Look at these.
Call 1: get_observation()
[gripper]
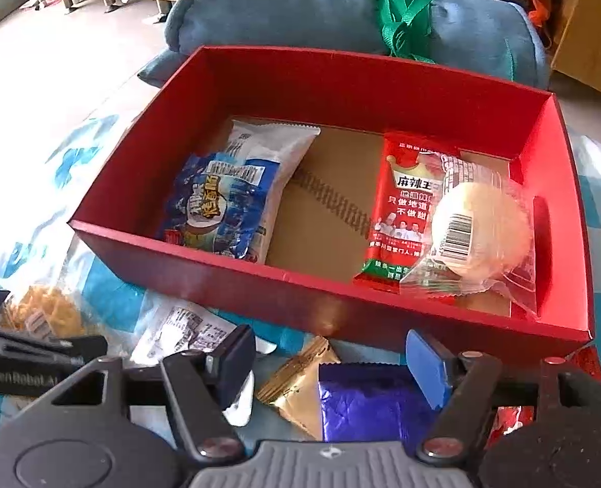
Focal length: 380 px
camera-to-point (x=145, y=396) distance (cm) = 8
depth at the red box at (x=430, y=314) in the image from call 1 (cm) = 15
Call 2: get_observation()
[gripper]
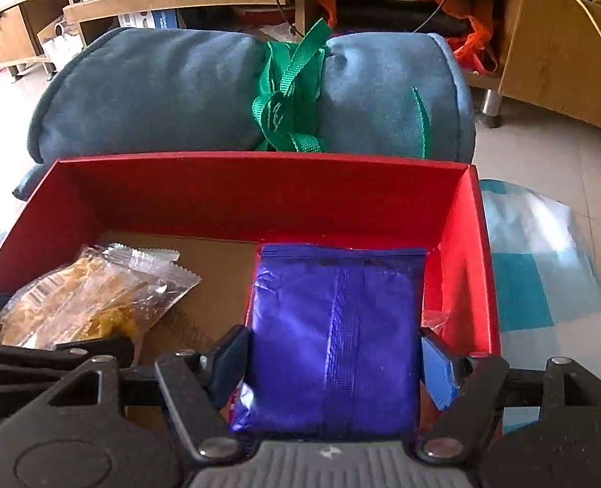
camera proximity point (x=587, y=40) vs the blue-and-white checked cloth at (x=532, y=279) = blue-and-white checked cloth at (x=532, y=279)
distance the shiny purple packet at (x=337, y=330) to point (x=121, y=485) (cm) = 9
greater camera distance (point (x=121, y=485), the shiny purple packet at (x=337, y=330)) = shiny purple packet at (x=337, y=330)
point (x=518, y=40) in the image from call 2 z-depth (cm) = 49
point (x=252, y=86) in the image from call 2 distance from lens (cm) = 27
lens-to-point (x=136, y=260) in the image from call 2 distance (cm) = 19
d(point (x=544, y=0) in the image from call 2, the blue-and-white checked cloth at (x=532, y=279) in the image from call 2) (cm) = 51
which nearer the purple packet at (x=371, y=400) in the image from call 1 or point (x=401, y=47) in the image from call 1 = purple packet at (x=371, y=400) in the image from call 1
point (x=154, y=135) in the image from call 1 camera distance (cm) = 24
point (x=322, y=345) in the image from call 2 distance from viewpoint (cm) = 12
